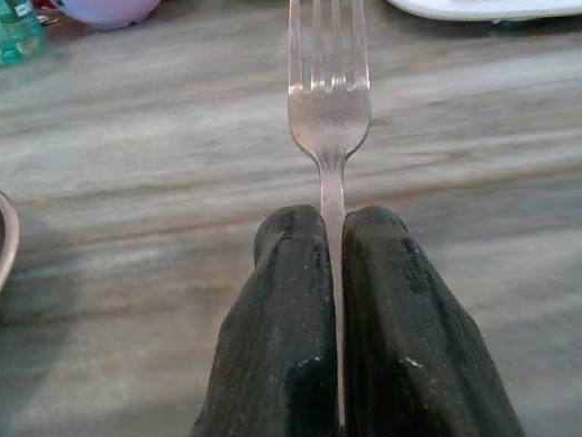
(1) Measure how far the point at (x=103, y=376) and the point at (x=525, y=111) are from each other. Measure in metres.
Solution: Approximately 0.26 metres.
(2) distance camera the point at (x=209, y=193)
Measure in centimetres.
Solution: Approximately 23 centimetres.
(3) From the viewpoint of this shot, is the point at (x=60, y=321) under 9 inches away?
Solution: Yes.
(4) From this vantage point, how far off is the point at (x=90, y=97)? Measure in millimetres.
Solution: Approximately 344 millimetres.
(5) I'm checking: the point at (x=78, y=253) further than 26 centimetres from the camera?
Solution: No.
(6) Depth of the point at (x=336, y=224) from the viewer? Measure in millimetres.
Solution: Approximately 110 millimetres.
